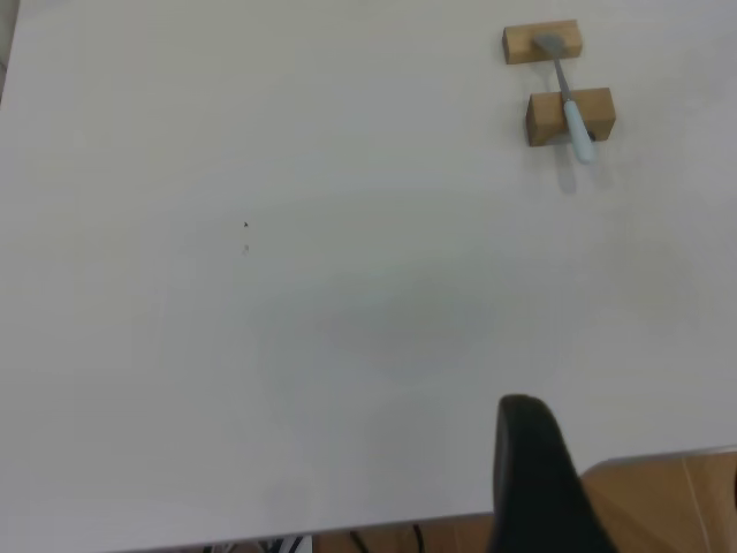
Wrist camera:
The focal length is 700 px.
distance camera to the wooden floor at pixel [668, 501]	124.1 cm.
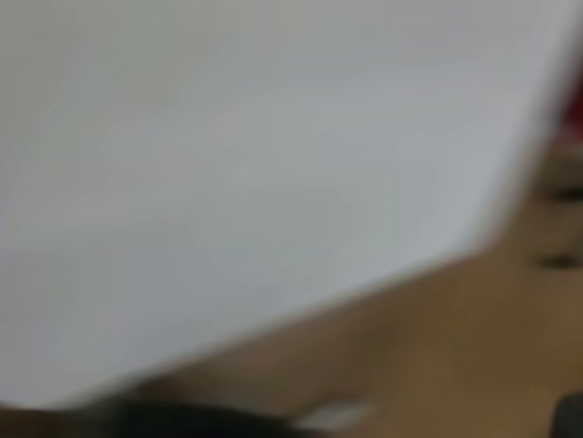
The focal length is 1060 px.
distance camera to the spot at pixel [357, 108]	53.1 cm.
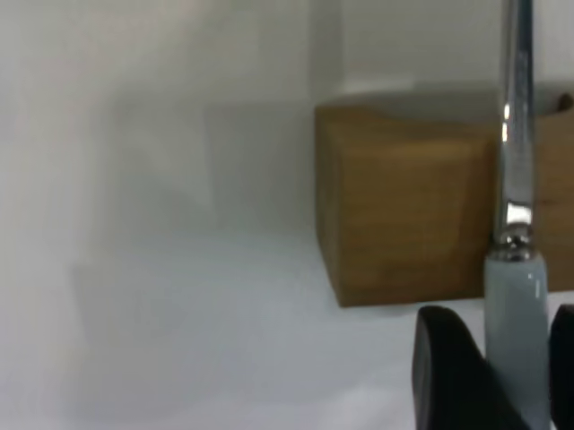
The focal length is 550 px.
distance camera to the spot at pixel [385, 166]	9.0 cm.
